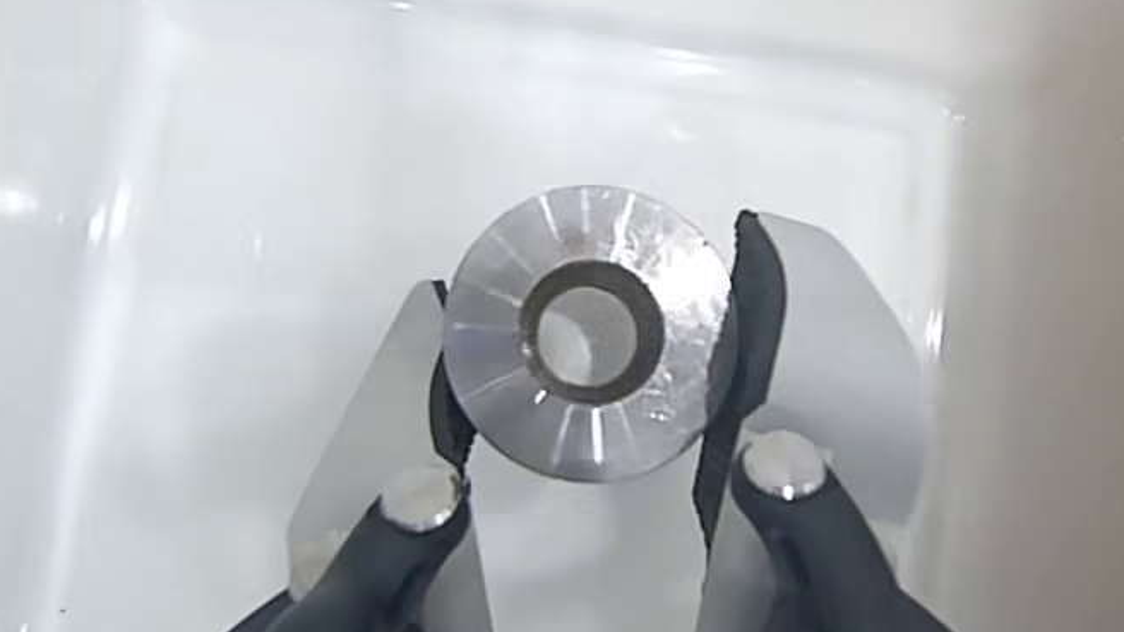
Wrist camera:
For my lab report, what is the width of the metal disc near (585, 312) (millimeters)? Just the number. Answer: 35
